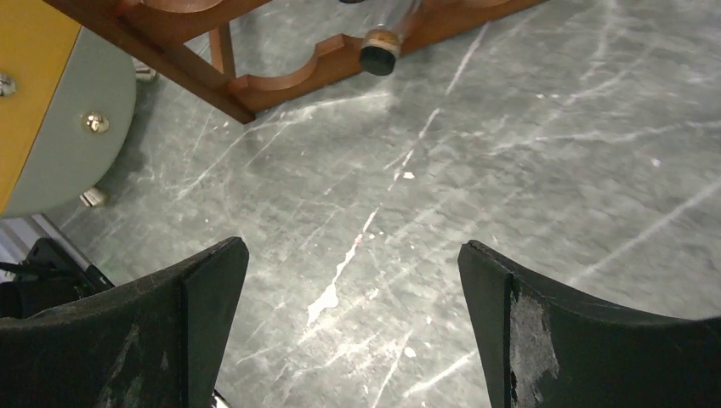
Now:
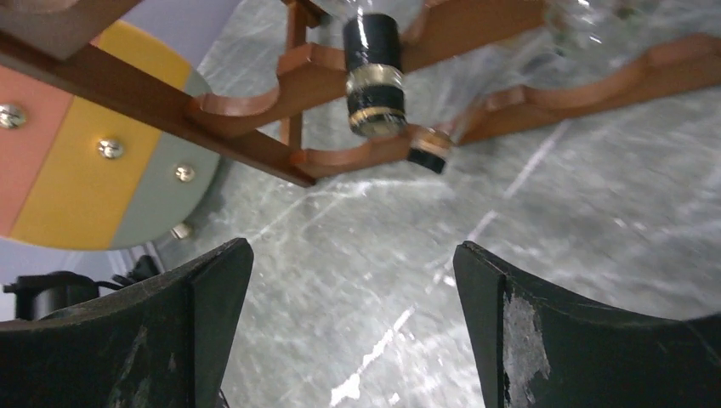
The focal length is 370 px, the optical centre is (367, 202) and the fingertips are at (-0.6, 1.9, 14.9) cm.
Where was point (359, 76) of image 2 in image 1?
out of view
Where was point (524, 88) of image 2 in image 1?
out of view
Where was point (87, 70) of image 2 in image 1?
out of view
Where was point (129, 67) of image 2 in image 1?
out of view
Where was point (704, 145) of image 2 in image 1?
[589, 28]
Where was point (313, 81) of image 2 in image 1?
out of view
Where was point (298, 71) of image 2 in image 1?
out of view
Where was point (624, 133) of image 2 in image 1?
[532, 28]
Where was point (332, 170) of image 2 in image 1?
[273, 100]
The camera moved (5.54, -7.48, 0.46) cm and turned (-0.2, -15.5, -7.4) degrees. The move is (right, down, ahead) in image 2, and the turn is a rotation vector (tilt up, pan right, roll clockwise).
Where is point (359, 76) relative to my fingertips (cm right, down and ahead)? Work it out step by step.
Match in image 1: out of view, so can't triangulate
Estimated depth ≈ 17.6 cm
Right of the camera = (x - centre x) · depth / focal length = (359 - 367) · 17.6 / 370 = -0.4 cm
Down from the camera = (y - centre y) · depth / focal length = (76 - 202) · 17.6 / 370 = -6.0 cm
From the fingertips = (right, down, depth) - fingertips = (-0.4, -6.0, 17.6) - (-0.6, 1.9, 14.9) = (0.2, -7.9, 2.7) cm
Between the fingers? no
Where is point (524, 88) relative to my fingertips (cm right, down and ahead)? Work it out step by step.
Match in image 1: out of view, so can't triangulate
Estimated depth ≈ 25.5 cm
Right of the camera = (x - centre x) · depth / focal length = (524 - 367) · 25.5 / 370 = 10.8 cm
Down from the camera = (y - centre y) · depth / focal length = (88 - 202) · 25.5 / 370 = -7.9 cm
From the fingertips = (right, down, depth) - fingertips = (10.8, -7.9, 25.5) - (-0.6, 1.9, 14.9) = (11.4, -9.8, 10.6) cm
Between the fingers? no
